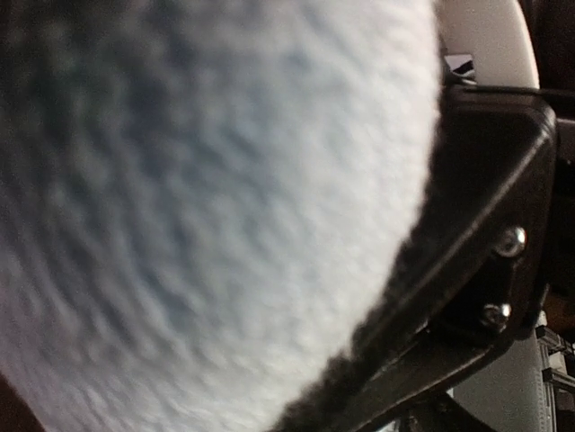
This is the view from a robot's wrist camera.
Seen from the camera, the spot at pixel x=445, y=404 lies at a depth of 6.5 cm.
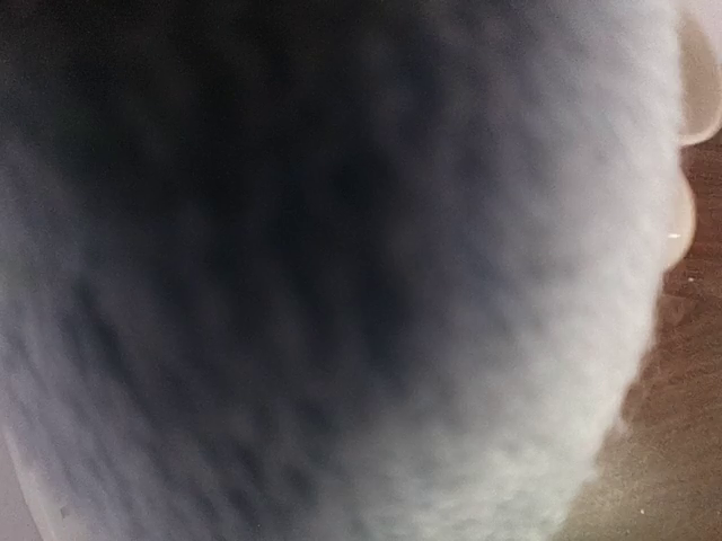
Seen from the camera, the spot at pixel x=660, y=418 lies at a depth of 22.6 cm.
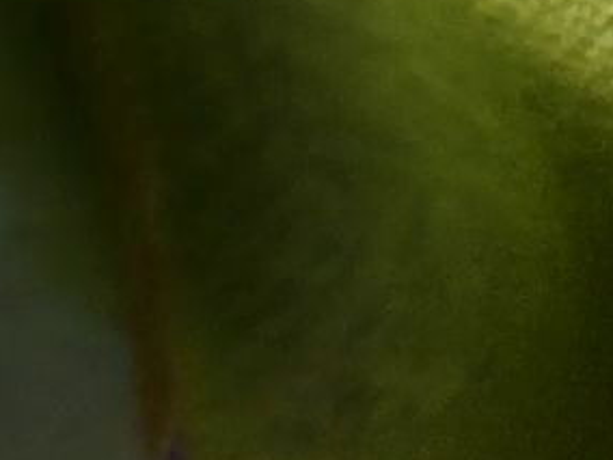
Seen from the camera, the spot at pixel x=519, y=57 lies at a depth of 7.5 cm.
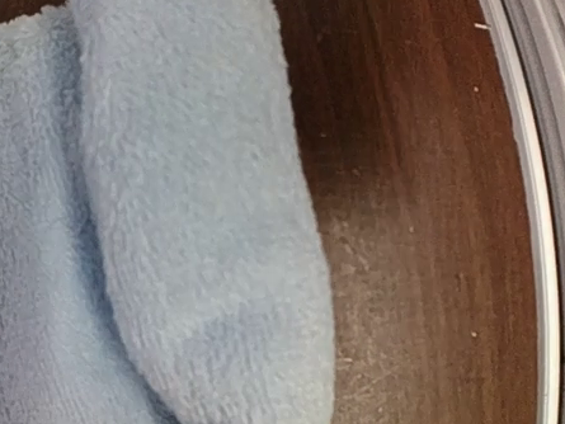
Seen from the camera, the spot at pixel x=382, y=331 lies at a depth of 11.4 cm.
